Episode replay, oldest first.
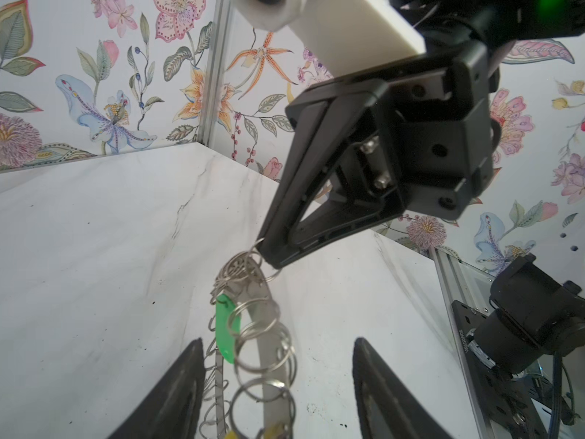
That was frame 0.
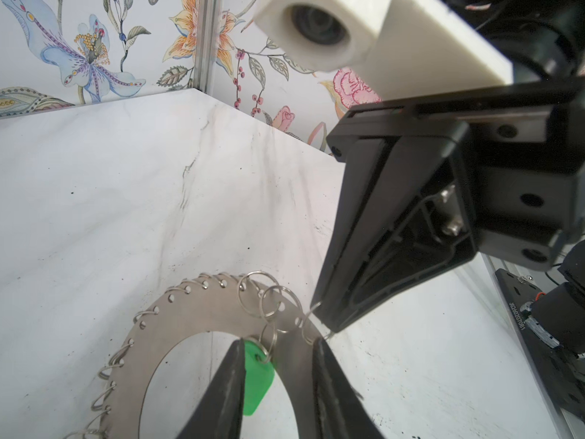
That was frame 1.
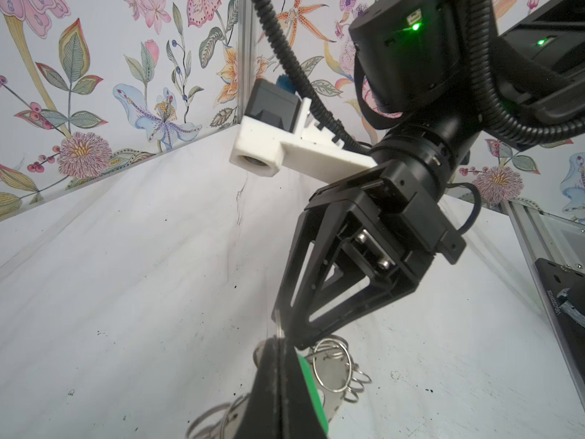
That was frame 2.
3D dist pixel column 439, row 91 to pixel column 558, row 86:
0.061 m
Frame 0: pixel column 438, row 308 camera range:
0.448 m
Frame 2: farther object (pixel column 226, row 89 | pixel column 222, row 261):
Pixel column 226, row 89
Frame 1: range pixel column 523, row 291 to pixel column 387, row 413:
0.337 m
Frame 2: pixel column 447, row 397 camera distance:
0.254 m
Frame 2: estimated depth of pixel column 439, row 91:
0.160 m
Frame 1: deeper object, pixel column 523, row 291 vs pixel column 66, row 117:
Pixel column 523, row 291
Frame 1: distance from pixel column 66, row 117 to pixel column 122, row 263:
0.285 m
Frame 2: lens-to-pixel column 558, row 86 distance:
0.148 m
